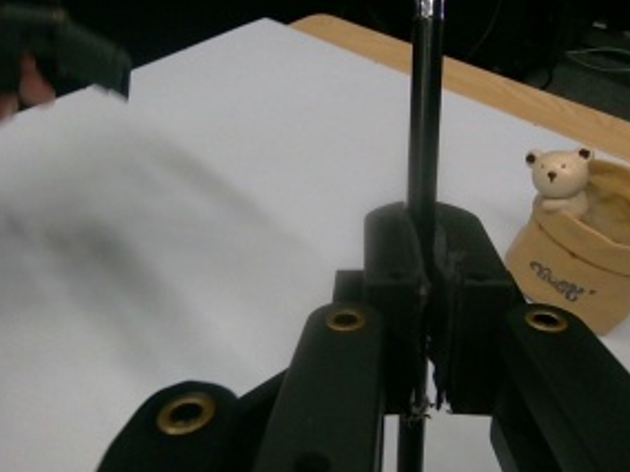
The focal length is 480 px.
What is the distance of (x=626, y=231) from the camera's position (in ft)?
0.89

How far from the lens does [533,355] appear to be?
0.197ft

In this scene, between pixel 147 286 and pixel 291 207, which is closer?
pixel 147 286

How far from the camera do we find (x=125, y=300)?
13.05 inches

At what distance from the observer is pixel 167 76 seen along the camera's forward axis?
21.56 inches

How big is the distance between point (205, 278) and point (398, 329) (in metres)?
0.28

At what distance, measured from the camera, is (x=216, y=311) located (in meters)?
0.32

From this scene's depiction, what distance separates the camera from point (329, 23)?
2.196 feet

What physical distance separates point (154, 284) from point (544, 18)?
1.73 meters

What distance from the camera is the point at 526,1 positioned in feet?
4.74

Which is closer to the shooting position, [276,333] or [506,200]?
[276,333]

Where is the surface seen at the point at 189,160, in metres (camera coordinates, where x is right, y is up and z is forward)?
(-0.108, 0.066, 0.434)

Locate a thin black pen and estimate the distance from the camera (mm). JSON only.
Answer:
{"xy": [427, 91], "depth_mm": 90}

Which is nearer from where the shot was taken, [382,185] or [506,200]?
[506,200]

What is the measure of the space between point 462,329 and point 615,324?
24.6 cm

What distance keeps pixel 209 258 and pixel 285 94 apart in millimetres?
226

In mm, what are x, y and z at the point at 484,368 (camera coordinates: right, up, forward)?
(27, -21, 75)

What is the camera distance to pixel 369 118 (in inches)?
18.03
